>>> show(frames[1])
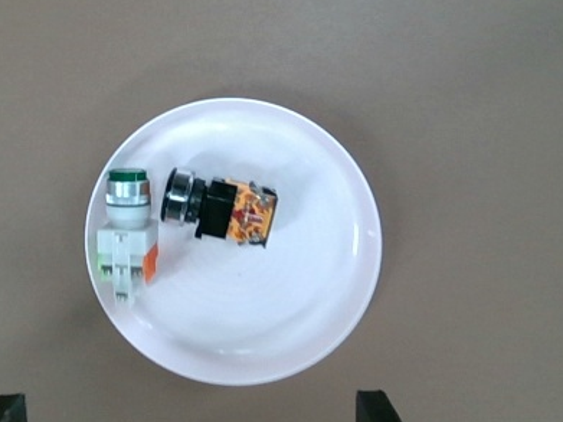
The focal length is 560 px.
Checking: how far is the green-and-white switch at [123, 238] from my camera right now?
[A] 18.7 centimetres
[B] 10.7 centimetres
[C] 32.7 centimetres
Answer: C
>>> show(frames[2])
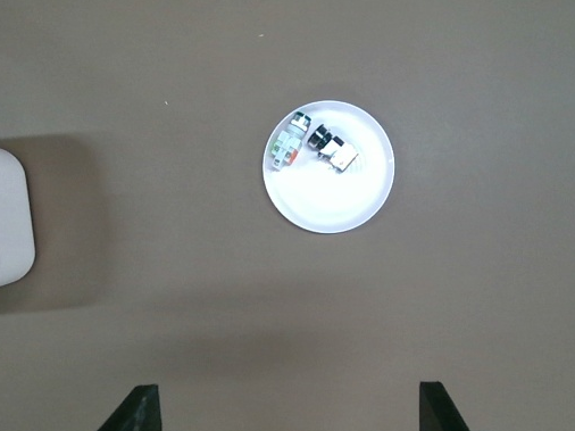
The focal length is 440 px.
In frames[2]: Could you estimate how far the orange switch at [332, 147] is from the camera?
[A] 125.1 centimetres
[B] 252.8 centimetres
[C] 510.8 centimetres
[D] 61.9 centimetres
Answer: D
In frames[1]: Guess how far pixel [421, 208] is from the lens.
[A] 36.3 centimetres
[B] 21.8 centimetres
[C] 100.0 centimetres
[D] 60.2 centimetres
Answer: A
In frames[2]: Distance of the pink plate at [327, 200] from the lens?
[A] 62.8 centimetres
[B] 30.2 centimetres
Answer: A
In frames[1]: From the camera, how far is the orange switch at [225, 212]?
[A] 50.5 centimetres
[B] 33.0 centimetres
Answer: B
